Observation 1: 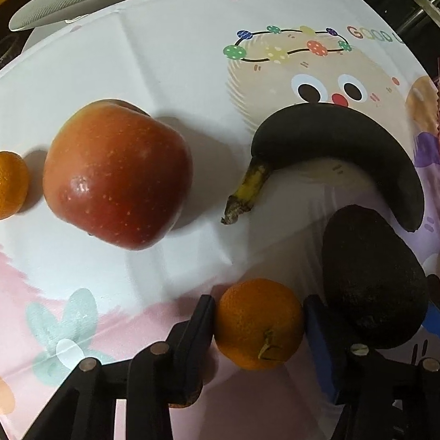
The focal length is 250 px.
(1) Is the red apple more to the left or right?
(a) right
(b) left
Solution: (b)
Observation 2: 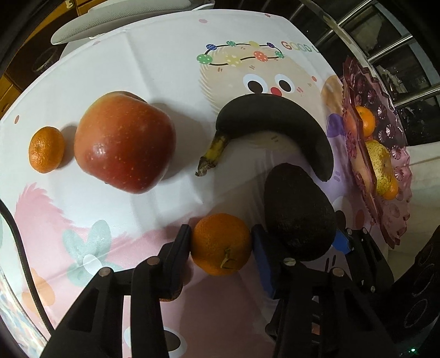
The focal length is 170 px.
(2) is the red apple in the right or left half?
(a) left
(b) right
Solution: (a)
